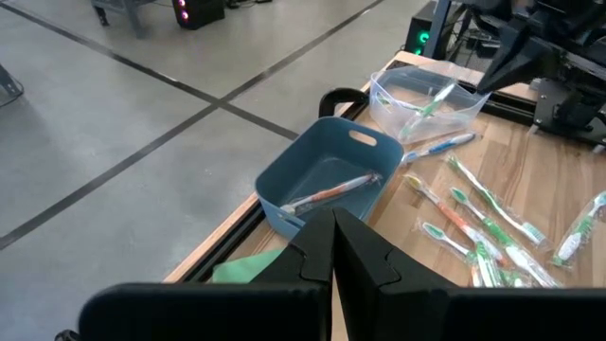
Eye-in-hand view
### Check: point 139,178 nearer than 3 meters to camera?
Yes.

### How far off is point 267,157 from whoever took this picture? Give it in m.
1.77 meters.

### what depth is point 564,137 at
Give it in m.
0.59 meters.

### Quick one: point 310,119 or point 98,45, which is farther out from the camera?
Point 98,45.

